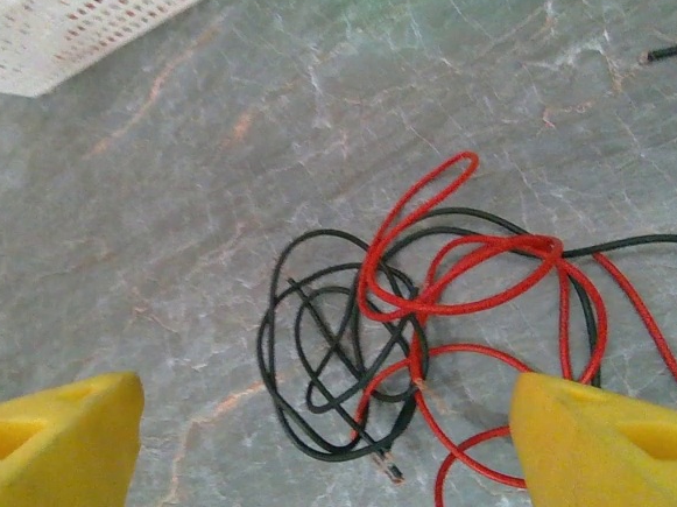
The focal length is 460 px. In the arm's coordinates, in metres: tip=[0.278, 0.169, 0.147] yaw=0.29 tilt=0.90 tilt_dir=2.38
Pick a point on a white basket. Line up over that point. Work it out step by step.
White basket: pixel (35, 14)
Spot straight below the gripper: (485, 374)
Gap right in the picture: about -0.270 m
Gap up in the picture: about 0.248 m
Picture right, in the arm's axes = (cos(yaw), sin(yaw)) = (cos(0.29), sin(0.29)) = (0.958, 0.286)
Picture up, in the arm's axes = (-sin(yaw), cos(yaw)) = (-0.286, 0.958)
Move = gap right * picture right + gap up * picture up = -0.270 * (0.958, 0.286) + 0.248 * (-0.286, 0.958) = (-0.330, 0.160) m
New position = tip + move = (0.278, 0.169) + (-0.330, 0.160) = (-0.052, 0.329) m
Distance to move = sqrt((-0.330)^2 + 0.160^2) = 0.367 m
Lined up before the move (within 0.02 m)? 0.367 >= 0.02, so no
